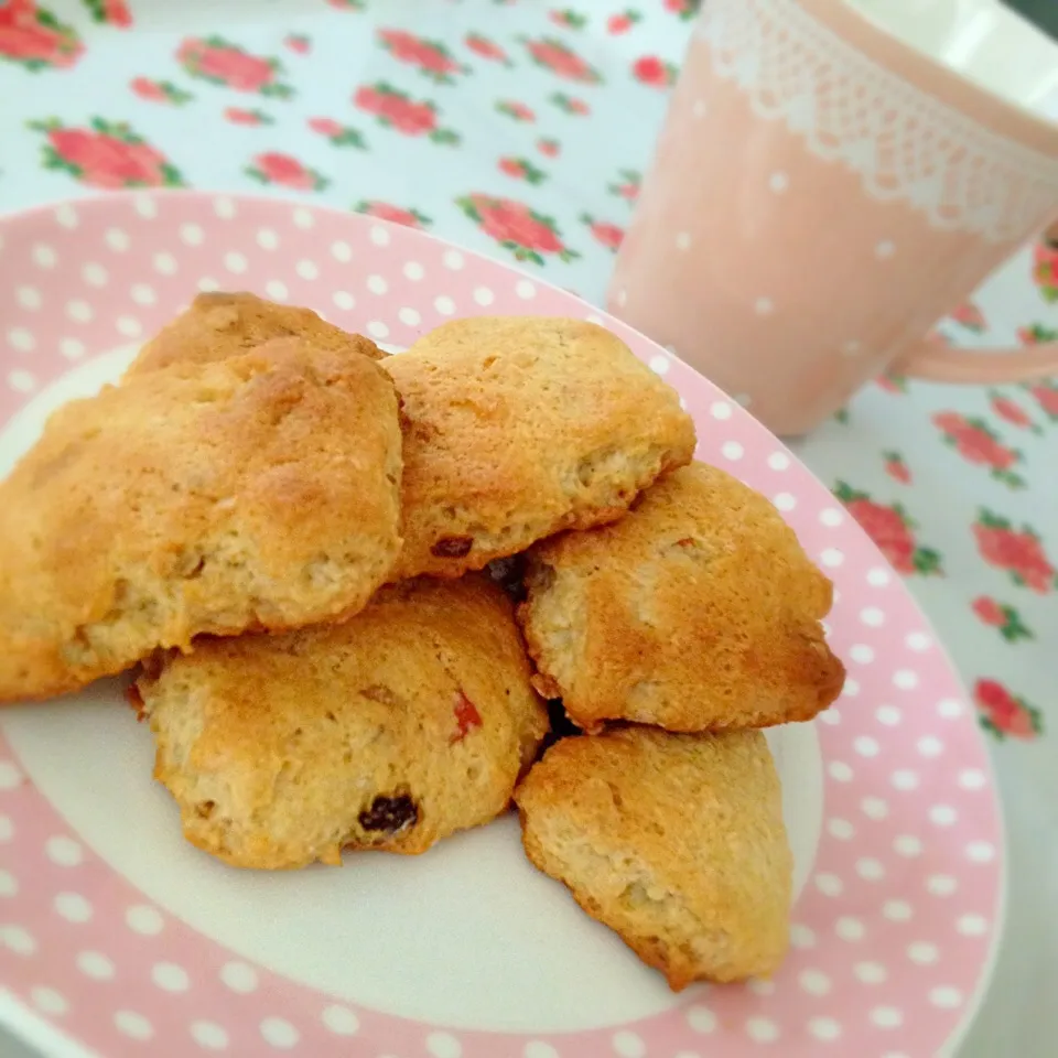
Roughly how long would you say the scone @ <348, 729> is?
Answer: ~6.5 centimetres
